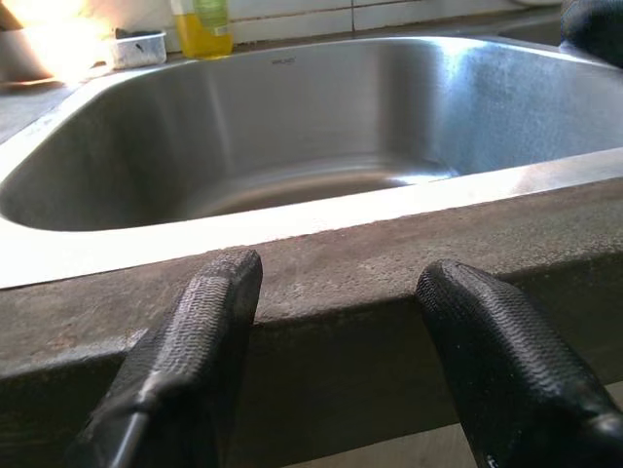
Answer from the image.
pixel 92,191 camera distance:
33.3 centimeters
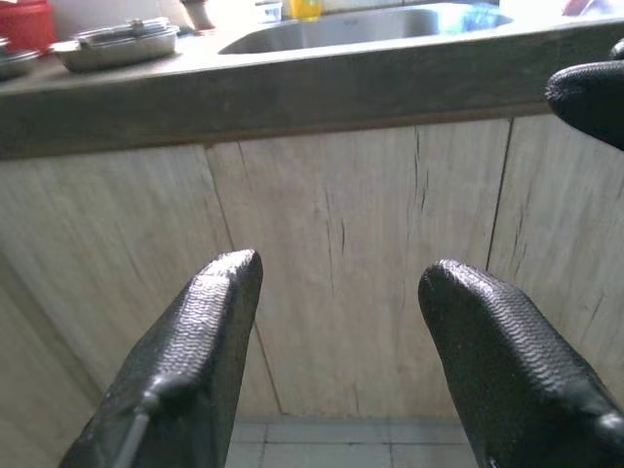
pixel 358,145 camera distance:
49.1 centimeters
